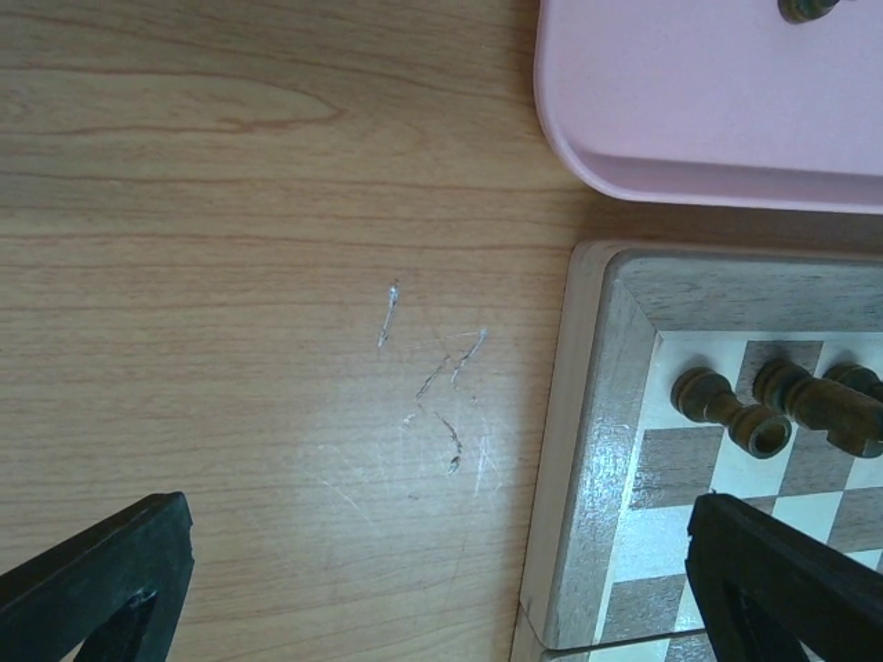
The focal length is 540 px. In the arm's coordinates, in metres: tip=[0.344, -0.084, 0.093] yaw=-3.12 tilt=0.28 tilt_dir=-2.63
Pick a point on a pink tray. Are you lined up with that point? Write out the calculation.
Pink tray: at (694, 102)
Spot straight below the gripper: (377, 368)
Error right in the image ≈ 0.099 m
Error up in the image ≈ 0.080 m
Image right, in the arm's axes = (cos(yaw), sin(yaw)) = (cos(-3.12), sin(-3.12)) = (-1.000, -0.022)
Image up, in the arm's axes = (-sin(yaw), cos(yaw)) = (0.022, -1.000)
Move = error right × image right + error up × image up = 0.099 × (-1.000, -0.022) + 0.080 × (0.022, -1.000) = (-0.097, -0.082) m
Target = tip + move = (0.344, -0.084) + (-0.097, -0.082) = (0.247, -0.166) m
Distance to move = √((-0.097)² + (-0.082)²) = 0.127 m
Lined up (within 0.02 m)? 0.127 ≥ 0.02, so no
